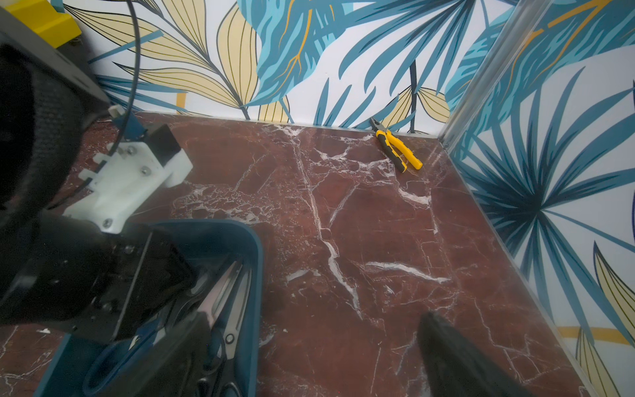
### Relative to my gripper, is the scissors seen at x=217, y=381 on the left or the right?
Aligning the TCP with the scissors seen at x=217, y=381 requires a shift to the left.

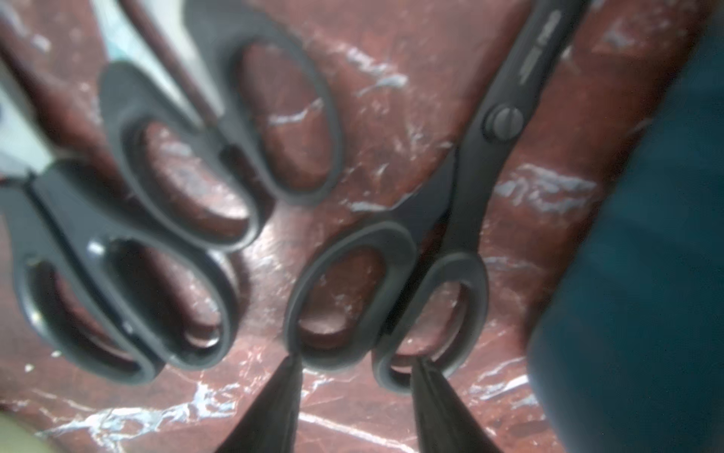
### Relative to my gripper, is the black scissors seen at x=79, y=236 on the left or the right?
Aligning the TCP with the black scissors seen at x=79, y=236 requires a shift to the left.

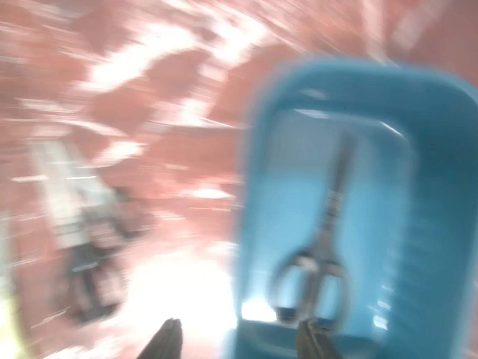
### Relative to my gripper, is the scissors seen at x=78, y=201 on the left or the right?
Aligning the TCP with the scissors seen at x=78, y=201 requires a shift to the left.

